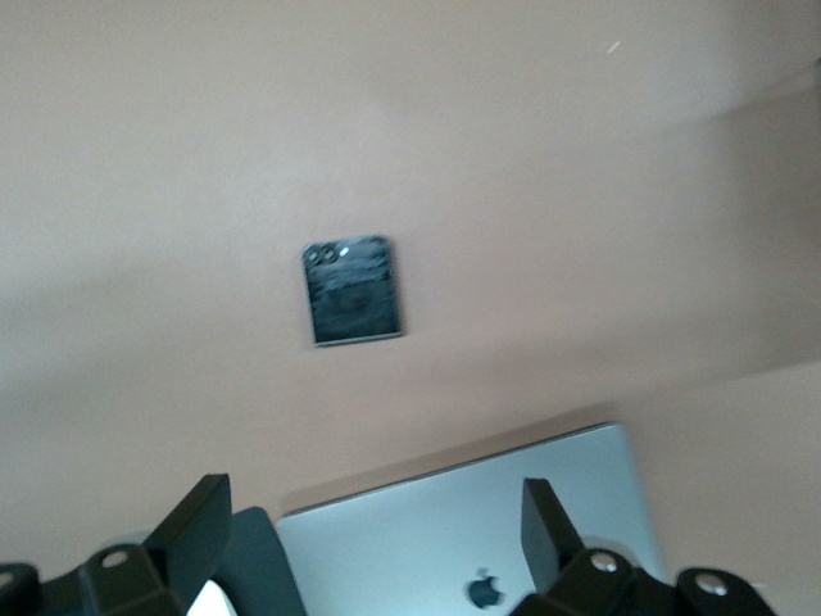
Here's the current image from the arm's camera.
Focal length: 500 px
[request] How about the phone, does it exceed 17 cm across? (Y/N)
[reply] N.
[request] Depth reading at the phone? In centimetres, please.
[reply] 40.2
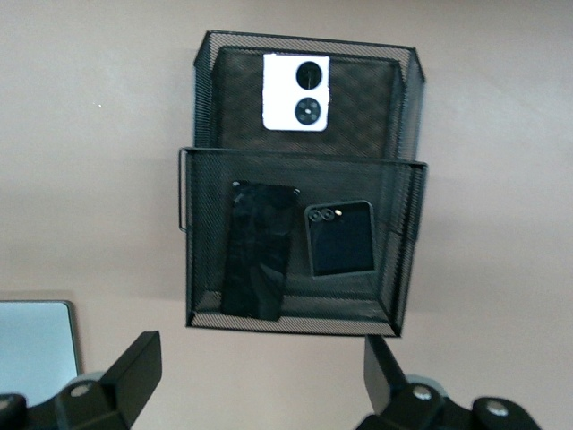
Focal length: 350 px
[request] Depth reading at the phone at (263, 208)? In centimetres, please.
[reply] 37.8
